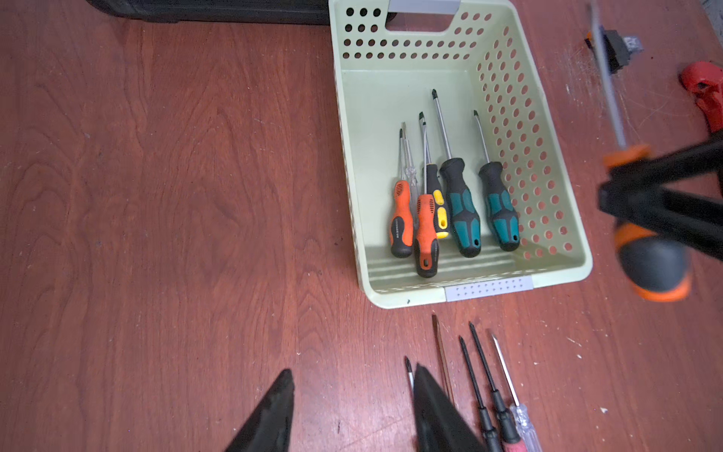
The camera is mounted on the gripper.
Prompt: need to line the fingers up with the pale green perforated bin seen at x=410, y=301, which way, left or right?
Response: Right.

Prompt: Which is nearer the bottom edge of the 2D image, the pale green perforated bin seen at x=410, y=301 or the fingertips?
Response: The fingertips.

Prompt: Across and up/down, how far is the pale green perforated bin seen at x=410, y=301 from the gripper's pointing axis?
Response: Right by 1.6 inches / down by 1.9 inches.

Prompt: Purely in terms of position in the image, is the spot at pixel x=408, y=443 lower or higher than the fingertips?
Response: Lower.

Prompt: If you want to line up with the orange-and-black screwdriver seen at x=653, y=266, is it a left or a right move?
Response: Right.

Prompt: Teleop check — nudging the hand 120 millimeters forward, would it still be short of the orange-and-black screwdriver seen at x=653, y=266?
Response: No.

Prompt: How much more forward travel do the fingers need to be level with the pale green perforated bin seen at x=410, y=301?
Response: 3.6 inches.

